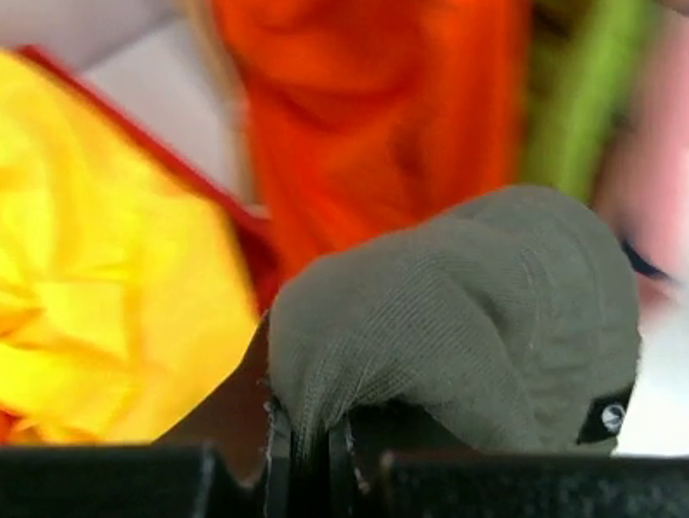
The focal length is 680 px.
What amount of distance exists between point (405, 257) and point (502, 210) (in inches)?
1.17

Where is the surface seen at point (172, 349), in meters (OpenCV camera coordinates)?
(-0.138, 0.071, 0.537)

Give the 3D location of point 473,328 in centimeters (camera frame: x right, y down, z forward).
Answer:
(2.0, 1.1, 10.5)

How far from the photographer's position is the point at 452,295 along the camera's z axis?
0.105m

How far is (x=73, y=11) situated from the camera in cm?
73.2

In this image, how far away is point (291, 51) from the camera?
44.1 cm

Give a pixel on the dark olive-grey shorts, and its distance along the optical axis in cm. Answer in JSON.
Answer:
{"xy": [490, 309], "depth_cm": 11.2}

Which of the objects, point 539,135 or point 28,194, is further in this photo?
point 28,194

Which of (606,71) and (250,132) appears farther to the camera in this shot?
(250,132)

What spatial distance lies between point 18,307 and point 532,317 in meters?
0.566

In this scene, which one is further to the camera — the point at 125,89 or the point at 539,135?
the point at 125,89

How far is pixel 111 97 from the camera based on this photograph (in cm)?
77.6

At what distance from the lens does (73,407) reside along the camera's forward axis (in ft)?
1.876

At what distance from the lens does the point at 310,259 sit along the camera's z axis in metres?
0.531

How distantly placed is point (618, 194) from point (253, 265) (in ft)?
1.117

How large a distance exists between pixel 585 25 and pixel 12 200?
0.549 m

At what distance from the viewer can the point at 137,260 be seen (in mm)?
615

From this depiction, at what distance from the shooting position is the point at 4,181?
64.2cm
